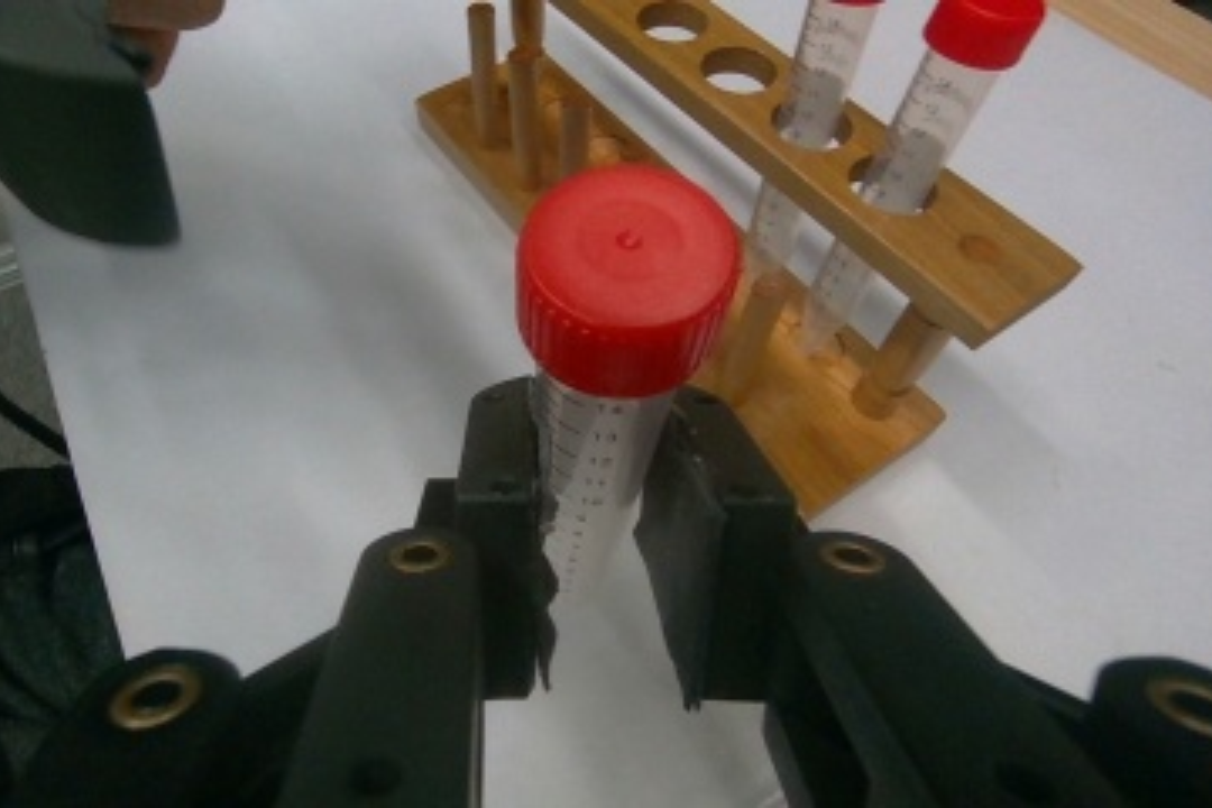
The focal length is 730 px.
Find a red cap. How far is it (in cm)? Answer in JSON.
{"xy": [627, 244], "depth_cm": 5.7}
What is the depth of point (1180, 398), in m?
0.254
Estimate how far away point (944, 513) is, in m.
0.234
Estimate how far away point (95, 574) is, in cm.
30.2
